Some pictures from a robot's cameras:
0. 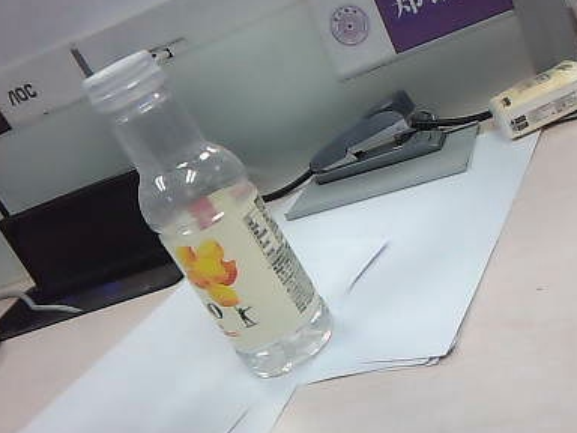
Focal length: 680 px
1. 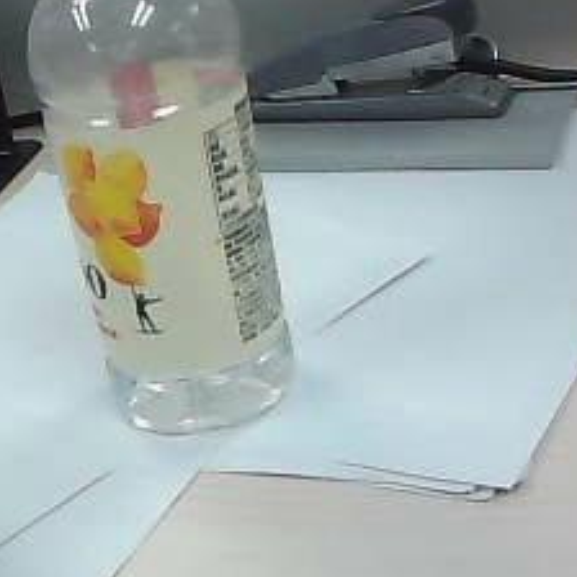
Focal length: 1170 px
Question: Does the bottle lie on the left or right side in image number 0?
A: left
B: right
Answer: A

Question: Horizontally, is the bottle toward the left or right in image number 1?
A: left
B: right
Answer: A

